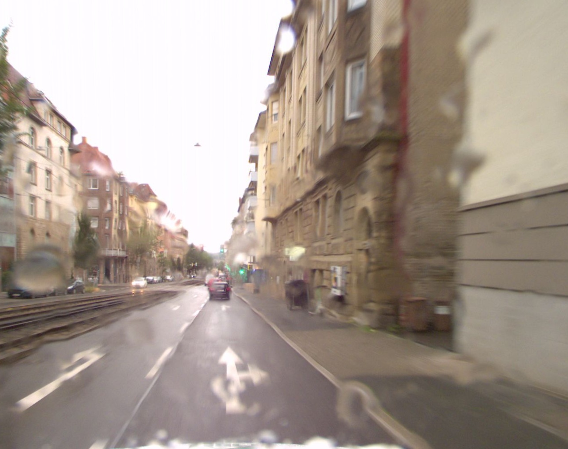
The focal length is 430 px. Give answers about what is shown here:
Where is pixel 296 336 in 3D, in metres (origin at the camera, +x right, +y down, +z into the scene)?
(0.25, 2.83, 10.88)

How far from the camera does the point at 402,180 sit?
41.9ft

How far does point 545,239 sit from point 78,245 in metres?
46.0

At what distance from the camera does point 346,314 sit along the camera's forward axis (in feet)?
49.1

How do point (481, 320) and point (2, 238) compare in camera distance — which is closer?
point (481, 320)

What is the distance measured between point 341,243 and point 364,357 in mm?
8147

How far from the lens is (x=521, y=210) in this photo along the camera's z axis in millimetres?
6622

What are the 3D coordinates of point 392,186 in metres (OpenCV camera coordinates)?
(2.70, -0.90, 12.04)

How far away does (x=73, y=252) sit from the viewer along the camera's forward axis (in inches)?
1979

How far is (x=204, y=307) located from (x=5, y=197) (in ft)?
73.0

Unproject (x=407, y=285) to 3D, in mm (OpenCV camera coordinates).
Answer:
(3306, 1717, 12569)

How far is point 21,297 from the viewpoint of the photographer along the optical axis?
94.7 ft

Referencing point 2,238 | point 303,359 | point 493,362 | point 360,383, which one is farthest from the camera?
point 2,238

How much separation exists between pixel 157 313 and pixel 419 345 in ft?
38.0

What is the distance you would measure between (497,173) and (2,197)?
36356 millimetres

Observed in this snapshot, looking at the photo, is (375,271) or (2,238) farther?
(2,238)

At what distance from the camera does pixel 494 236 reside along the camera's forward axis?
23.4 feet

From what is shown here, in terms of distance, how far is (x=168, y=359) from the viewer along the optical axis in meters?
7.71

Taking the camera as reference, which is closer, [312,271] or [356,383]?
[356,383]

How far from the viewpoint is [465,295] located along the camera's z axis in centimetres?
784

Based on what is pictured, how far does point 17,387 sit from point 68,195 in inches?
1951

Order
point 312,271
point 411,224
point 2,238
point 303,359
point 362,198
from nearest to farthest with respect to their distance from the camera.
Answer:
point 303,359 < point 411,224 < point 362,198 < point 312,271 < point 2,238

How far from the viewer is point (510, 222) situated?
6793 mm
